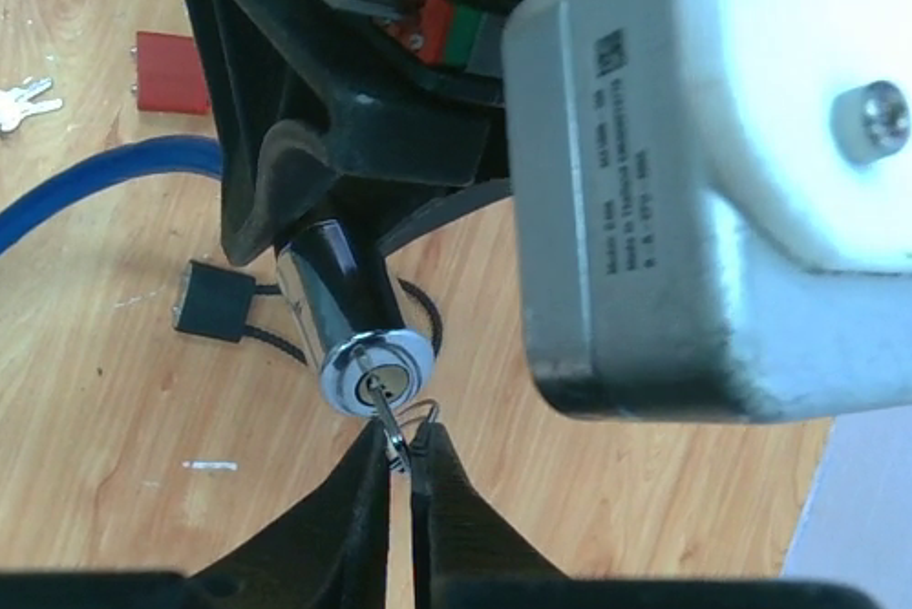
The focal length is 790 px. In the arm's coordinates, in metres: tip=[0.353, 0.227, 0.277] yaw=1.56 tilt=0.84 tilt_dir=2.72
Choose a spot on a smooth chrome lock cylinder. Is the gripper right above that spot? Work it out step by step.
Smooth chrome lock cylinder: pixel (335, 280)
Going straight down, the gripper lands at: (214, 327)
Offset right in the picture: about -0.005 m (as if seen from straight overhead; perspective puts the point's pixel right of the landing spot)
Offset up in the picture: about 0.029 m
Picture right, in the arm's axes = (cos(yaw), sin(yaw)) = (cos(1.56), sin(1.56)) = (0.011, 1.000)
Picture up, in the arm's axes = (-sin(yaw), cos(yaw)) = (-1.000, 0.011)
Move = offset right * picture right + offset up * picture up = -0.005 * (0.011, 1.000) + 0.029 * (-1.000, 0.011) = (-0.029, -0.005) m
Target = tip + move = (0.353, 0.227) + (-0.029, -0.005) = (0.324, 0.222) m
Length of the move = sqrt((-0.029)^2 + (-0.005)^2) = 0.029 m
Lined up (within 0.02 m)? 0.029 >= 0.02, so no
